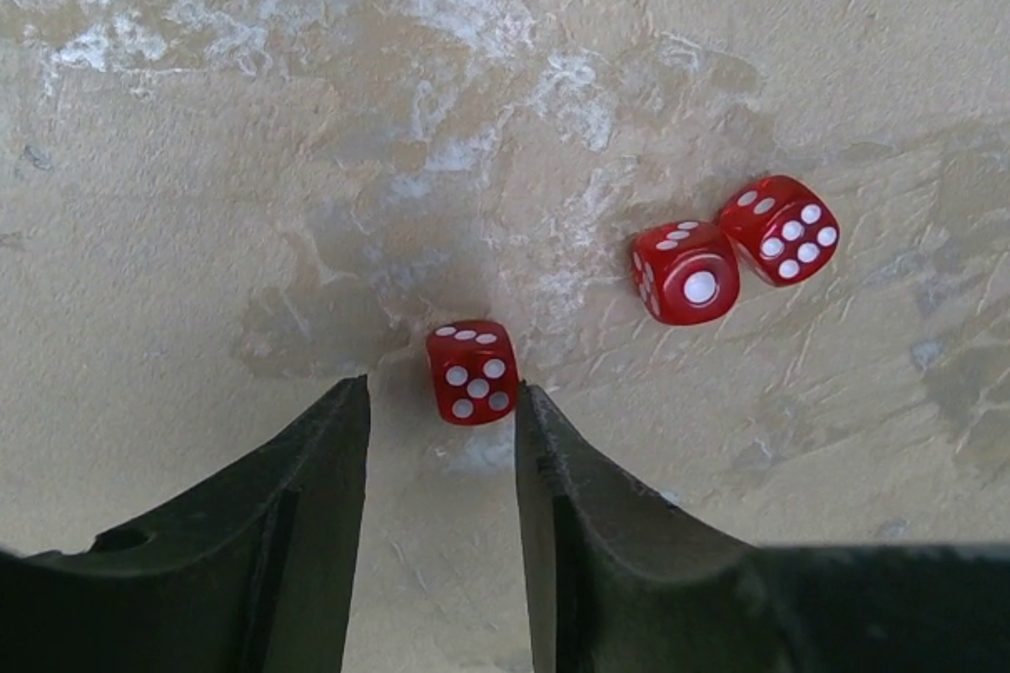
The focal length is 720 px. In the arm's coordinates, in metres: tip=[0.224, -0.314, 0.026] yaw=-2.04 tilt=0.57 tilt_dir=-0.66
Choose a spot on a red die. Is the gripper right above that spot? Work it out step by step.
Red die: pixel (469, 346)
Where the gripper would land: (439, 396)
Gap right in the picture ≈ 0.005 m
Gap up in the picture ≈ 0.012 m
Picture right, in the arm's axes = (cos(yaw), sin(yaw)) = (cos(-2.04), sin(-2.04)) = (-0.452, -0.892)
Picture up, in the arm's axes = (-sin(yaw), cos(yaw)) = (0.892, -0.452)
Move = gap right · picture right + gap up · picture up = 0.005 · (-0.452, -0.892) + 0.012 · (0.892, -0.452) = (0.008, -0.010) m
Goal = tip + move = (0.224, -0.314) + (0.008, -0.010) = (0.232, -0.324) m
Distance to move = √(0.008² + (-0.010)²) = 0.013 m
Lined up (within 0.02 m)? 0.013 < 0.02, so yes
